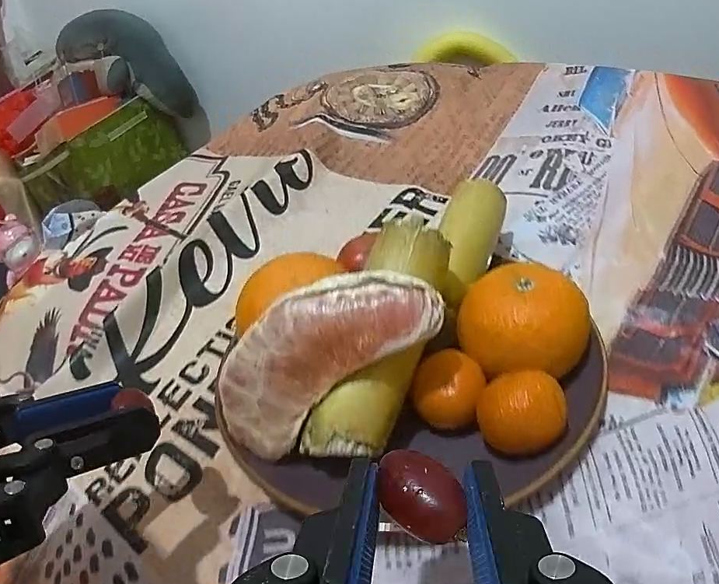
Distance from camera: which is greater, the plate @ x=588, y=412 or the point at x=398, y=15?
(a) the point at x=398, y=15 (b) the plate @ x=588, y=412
a
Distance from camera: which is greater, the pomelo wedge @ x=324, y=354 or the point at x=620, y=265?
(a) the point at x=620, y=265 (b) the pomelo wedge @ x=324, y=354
a
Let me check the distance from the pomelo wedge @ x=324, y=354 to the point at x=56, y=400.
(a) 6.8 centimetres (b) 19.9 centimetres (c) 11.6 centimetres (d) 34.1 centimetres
c
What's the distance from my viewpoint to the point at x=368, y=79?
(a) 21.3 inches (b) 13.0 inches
a
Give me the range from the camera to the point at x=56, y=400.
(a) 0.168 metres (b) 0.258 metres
a
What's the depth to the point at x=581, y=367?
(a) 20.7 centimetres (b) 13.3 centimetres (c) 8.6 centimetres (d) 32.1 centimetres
a
